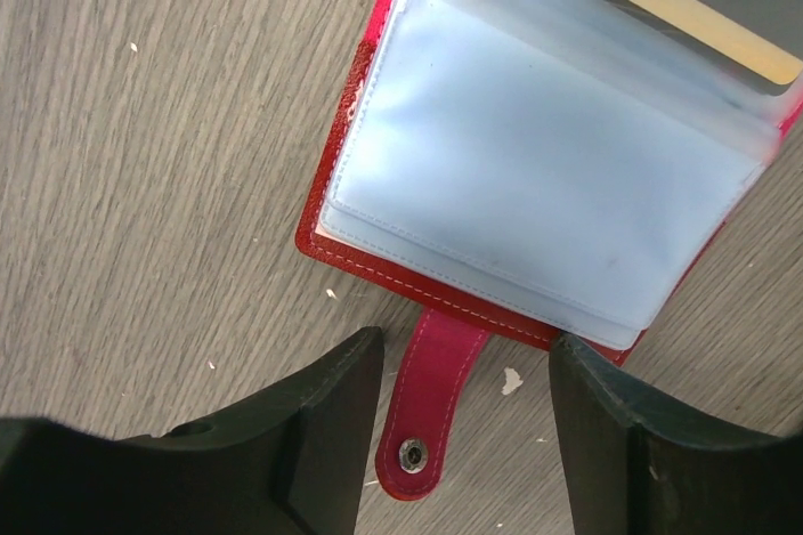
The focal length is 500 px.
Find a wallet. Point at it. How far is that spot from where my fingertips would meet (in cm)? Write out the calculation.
Where the fingertips would meet: pixel (461, 339), depth ≈ 14.9 cm
Wallet: pixel (560, 128), depth ≈ 11.4 cm
Forward = object depth − fingertip depth = 11.4 − 14.9 = -3.5 cm
Right of the fingertips ≈ 2.4 cm
Down from the fingertips ≈ -5.3 cm
Total distance = √(forward² + right² + down²) = √((-3.5)² + 2.4² + (-5.3)²) = 6.8 cm
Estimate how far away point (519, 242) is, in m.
0.126
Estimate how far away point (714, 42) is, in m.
0.108
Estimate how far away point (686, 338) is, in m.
0.152
